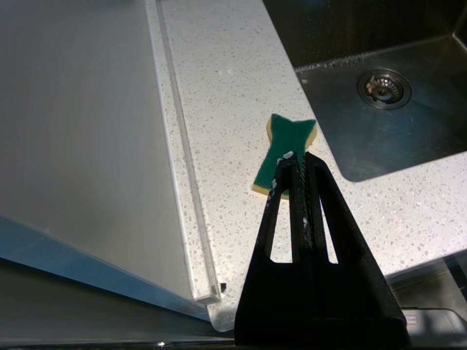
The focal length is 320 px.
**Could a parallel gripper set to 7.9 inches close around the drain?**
Yes.

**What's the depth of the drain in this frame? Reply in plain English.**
About 27.9 inches from the camera.

